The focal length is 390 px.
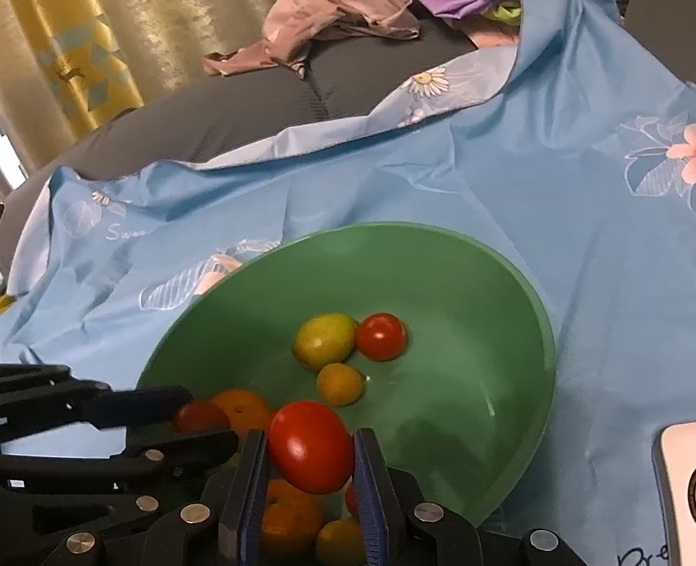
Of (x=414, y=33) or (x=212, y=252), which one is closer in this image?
(x=212, y=252)

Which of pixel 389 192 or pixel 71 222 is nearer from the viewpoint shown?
pixel 389 192

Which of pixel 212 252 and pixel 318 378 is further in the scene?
pixel 212 252

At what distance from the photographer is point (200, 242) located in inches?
18.53

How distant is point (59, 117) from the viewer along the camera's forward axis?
85.2cm

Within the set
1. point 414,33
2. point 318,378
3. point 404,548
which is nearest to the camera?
point 404,548

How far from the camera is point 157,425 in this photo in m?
0.161

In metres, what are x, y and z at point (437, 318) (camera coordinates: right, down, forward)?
(0.056, 0.021, 0.236)

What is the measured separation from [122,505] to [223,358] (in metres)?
0.155

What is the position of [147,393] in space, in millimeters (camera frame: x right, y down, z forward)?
(-93, 49, 157)

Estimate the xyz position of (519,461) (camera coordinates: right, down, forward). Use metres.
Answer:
(0.054, 0.052, 0.102)

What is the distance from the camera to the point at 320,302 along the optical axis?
26.1 cm

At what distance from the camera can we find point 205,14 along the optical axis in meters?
0.803

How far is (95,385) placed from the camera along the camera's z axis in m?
0.146

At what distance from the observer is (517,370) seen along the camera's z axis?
168mm

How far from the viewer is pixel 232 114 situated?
0.570 metres

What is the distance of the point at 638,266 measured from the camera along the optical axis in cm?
26.9

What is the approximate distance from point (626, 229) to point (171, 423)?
16.13 inches

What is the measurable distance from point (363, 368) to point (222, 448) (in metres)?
0.119

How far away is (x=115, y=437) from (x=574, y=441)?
1.070ft

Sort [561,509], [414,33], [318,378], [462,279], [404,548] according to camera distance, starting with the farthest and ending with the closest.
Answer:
[414,33] → [318,378] → [462,279] → [561,509] → [404,548]

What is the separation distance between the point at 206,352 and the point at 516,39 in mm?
632

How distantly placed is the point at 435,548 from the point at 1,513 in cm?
10.8
